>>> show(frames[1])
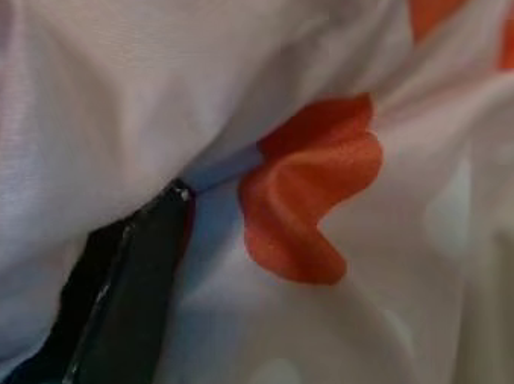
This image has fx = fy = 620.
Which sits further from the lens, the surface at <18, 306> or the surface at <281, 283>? The surface at <281, 283>.
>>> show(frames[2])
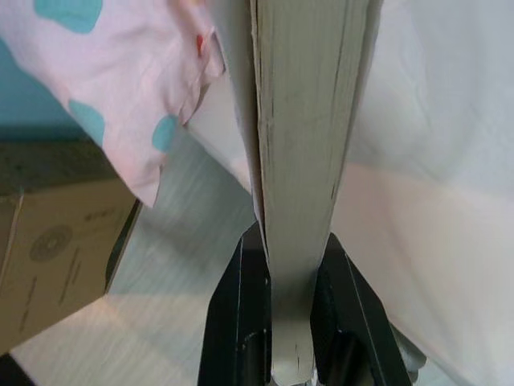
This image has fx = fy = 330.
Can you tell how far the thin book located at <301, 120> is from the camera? Approximately 5.7 cm.
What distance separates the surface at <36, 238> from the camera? Approximately 66.8 cm.
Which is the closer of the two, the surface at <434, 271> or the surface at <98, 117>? The surface at <434, 271>.
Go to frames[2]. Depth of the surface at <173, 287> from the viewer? Approximately 87.2 cm.
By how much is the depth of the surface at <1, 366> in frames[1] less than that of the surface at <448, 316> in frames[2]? 13.9 cm.
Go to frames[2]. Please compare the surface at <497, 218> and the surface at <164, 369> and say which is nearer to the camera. The surface at <497, 218>.
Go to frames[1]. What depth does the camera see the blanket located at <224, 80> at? Approximately 8.9 cm.
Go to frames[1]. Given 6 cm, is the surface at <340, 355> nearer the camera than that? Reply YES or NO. NO.
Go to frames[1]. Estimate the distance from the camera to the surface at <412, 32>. Approximately 10.7 cm.
